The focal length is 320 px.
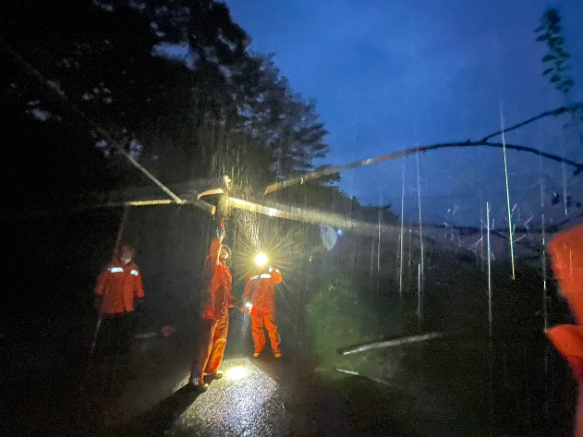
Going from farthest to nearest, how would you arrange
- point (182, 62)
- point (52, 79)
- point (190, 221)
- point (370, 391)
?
1. point (190, 221)
2. point (182, 62)
3. point (52, 79)
4. point (370, 391)

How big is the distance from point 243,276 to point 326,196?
5.18m

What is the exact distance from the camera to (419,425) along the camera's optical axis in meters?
3.52

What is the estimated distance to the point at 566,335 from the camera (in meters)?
1.73

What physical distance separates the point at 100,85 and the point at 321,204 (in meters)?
8.97

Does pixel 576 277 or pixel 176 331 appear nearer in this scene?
pixel 576 277

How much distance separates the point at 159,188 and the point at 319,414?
195 inches

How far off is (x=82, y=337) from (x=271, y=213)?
484cm

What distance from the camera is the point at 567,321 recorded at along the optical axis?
6.18 metres

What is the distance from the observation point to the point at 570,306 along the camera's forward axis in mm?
1735

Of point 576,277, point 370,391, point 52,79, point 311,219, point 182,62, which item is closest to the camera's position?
point 576,277

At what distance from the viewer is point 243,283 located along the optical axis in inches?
517

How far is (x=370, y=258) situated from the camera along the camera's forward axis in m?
13.9

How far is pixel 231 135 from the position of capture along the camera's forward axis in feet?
31.0

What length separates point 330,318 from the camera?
947 centimetres

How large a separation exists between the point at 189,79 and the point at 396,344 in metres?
7.82

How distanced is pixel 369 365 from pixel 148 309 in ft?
25.3

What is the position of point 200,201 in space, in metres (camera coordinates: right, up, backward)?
(-1.93, 0.35, -6.94)

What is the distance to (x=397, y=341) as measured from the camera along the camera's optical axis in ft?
23.7

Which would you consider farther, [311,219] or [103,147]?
[311,219]

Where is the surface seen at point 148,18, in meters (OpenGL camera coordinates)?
(-3.02, 4.22, -6.89)

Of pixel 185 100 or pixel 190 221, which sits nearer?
pixel 185 100

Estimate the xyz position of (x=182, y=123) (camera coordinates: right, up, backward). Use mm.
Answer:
(-2849, 2490, -8513)
